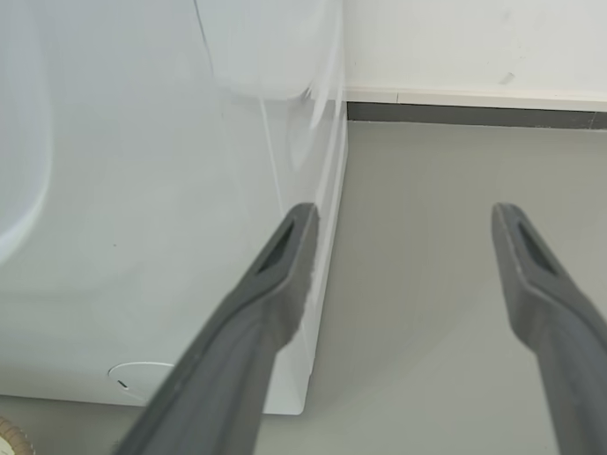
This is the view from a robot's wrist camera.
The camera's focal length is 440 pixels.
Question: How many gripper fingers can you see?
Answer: Two

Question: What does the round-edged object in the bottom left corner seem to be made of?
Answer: Its tan, ridged rim looks like woven straw or wicker, though only a small part of it is visible.

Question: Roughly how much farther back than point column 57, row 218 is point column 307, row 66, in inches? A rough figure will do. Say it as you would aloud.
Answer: five inches

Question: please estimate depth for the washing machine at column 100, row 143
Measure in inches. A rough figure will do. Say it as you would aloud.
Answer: nine inches

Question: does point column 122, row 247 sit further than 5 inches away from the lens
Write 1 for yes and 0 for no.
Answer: 1

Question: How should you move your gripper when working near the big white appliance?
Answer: Move slowly and keep the fingers clear of its glossy panels so they don't get scratched.

